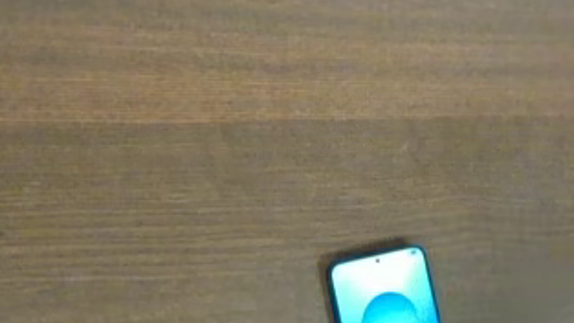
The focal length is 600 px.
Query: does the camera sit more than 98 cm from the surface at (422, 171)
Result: no
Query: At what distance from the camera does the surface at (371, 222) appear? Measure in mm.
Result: Looks like 436 mm.
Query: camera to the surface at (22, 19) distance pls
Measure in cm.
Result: It's roughly 38.9 cm from the lens.
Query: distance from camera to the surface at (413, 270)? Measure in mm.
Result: The surface at (413, 270) sits about 430 mm away.
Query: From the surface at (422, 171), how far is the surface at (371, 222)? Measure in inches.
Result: Estimated: 2.3 in.
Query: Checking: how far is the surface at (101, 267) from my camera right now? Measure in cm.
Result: The surface at (101, 267) sits about 37.3 cm away.
